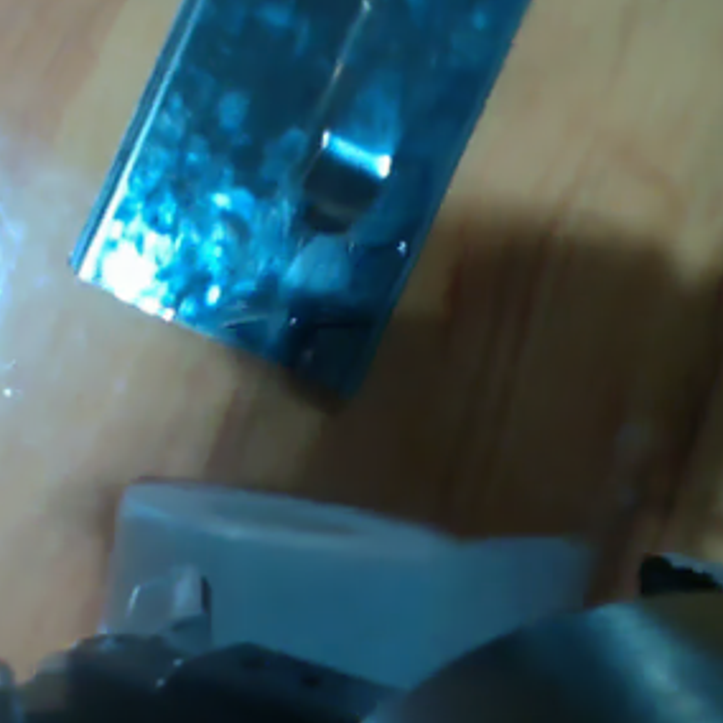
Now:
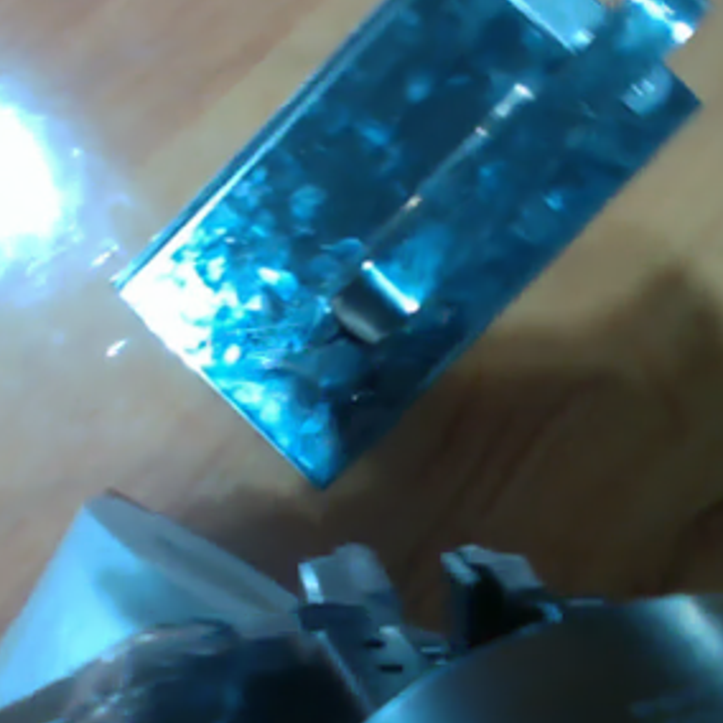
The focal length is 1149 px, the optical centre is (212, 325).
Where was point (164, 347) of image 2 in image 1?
[143, 313]
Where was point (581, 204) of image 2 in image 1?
[503, 13]
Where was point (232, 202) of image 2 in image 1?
[159, 138]
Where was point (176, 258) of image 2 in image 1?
[123, 215]
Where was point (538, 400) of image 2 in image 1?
[532, 226]
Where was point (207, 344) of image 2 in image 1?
[185, 294]
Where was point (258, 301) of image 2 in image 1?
[220, 230]
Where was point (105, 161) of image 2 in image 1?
[15, 142]
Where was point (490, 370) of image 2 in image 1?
[472, 220]
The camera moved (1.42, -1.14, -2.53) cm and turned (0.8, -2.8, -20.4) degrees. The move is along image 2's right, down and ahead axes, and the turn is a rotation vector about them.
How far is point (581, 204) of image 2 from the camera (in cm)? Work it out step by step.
Match in image 1: (503, 13)
Lens distortion: small
With the camera's turn undone = (503, 13) rotated by (-0.8, 2.8, 20.4) degrees = (651, 157)
Disparity in x = 651 - 581 = 70 px
Pixels from centre = 651 - 212 = 439 px
Depth = (focal length * move right - pixels from centre * move ahead) / disparity = (1149 * 1.42 - 439 * (-2.53)) / 70 = (1631.58 - (-1110.67)) / 70 = 2742.25 / 70 = 39.2 cm
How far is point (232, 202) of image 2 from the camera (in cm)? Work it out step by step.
Match in image 1: (159, 138)
Lens distortion: small
With the camera's turn undone = (159, 138) rotated by (-0.8, 2.8, 20.4) degrees = (280, 157)
Disparity in x = 280 - 232 = 48 px
Pixels from centre = 280 - 212 = 68 px
Depth = (focal length * move right - pixels from centre * move ahead) / disparity = (1149 * 1.42 - 68 * (-2.53)) / 48 = (1631.58 - (-172.04)) / 48 = 1803.62 / 48 = 37.6 cm
